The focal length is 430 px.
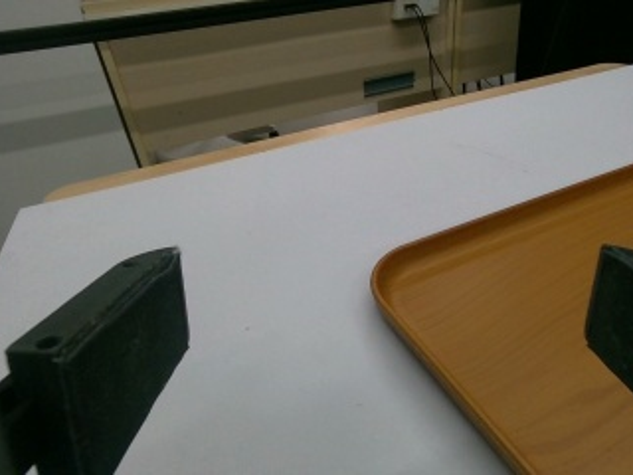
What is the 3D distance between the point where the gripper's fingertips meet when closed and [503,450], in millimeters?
75

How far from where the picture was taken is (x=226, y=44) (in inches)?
50.50

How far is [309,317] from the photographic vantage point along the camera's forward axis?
8.18 inches

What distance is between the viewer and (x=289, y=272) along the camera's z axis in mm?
242

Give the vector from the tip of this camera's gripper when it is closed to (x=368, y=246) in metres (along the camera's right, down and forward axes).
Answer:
(0.016, -0.002, 0.141)

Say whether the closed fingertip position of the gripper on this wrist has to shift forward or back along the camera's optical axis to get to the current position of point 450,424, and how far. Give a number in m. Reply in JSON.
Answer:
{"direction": "forward", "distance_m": 0.038}

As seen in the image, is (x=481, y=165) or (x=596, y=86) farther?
(x=596, y=86)

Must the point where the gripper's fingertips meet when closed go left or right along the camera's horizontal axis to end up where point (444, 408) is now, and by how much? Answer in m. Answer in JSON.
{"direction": "right", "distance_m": 0.032}

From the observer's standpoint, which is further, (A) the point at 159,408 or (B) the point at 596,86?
(B) the point at 596,86

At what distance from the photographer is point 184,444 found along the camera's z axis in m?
0.159

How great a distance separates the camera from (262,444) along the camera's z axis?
155 mm

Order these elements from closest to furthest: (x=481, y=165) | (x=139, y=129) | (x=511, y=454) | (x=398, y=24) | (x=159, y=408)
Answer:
(x=511, y=454)
(x=159, y=408)
(x=481, y=165)
(x=139, y=129)
(x=398, y=24)

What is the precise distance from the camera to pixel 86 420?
62mm

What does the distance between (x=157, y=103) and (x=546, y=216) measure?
1270mm

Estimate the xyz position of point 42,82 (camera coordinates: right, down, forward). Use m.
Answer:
(-0.707, -0.402, 1.141)

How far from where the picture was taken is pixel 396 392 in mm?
165

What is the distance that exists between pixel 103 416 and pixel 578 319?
0.187m

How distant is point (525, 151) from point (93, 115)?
1204mm

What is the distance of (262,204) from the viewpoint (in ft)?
1.035

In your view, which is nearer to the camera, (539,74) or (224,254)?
(224,254)

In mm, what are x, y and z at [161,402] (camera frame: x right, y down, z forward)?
(-62, 67, 176)

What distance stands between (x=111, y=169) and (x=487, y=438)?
1359 mm

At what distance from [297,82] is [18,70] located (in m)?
0.756

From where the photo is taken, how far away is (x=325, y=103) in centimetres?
149.0

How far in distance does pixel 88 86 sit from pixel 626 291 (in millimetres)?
1357

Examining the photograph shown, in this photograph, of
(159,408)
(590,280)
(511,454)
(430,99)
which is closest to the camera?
(511,454)

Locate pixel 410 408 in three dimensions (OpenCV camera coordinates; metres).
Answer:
(0.035, 0.064, 0.159)
